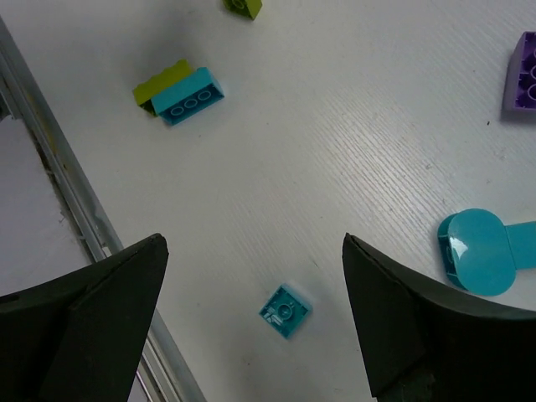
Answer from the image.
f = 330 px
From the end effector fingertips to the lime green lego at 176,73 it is 23.9 cm.
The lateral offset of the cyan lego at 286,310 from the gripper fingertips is 2.1 cm to the right.
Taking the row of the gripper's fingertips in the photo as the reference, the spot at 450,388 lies below it.
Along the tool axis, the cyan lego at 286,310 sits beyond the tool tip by 2.5 cm.
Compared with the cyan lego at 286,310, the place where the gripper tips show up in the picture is higher.
